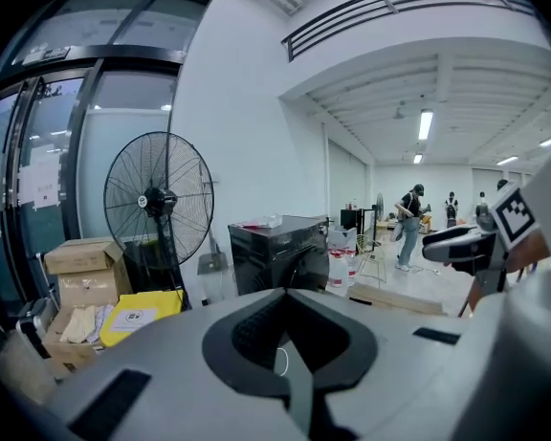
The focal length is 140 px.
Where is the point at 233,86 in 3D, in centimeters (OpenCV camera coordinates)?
(-46.9, -142.0, 117.5)

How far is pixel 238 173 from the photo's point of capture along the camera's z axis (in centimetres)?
137.2

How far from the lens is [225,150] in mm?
1249

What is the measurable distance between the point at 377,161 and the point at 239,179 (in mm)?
6319

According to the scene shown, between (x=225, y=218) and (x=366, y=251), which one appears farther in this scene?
(x=366, y=251)

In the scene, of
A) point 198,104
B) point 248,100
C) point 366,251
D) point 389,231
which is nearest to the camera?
point 198,104

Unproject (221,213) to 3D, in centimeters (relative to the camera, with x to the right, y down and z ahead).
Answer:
(-49.9, -6.0, 129.7)

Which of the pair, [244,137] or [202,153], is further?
[244,137]

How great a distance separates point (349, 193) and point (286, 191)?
9.310ft

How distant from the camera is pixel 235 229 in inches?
38.15

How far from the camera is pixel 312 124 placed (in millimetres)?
2151

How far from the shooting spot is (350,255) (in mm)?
1785

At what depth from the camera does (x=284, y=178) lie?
1.81 metres

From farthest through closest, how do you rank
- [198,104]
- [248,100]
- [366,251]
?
[366,251], [248,100], [198,104]

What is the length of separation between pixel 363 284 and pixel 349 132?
3431 mm

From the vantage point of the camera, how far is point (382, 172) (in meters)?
4.96

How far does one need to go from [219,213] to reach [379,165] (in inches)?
258.09

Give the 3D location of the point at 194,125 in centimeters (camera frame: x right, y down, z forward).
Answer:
(-70.7, -80.6, 102.6)

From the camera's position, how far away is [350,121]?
2.51 m

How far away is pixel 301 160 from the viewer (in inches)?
79.49

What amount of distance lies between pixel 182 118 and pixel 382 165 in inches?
265.45

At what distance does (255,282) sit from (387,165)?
665.2 cm

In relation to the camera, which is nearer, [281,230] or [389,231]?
[281,230]
